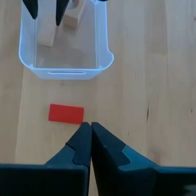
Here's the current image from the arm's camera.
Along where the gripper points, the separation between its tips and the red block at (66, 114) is nineteen centimetres.
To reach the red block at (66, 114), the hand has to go left.
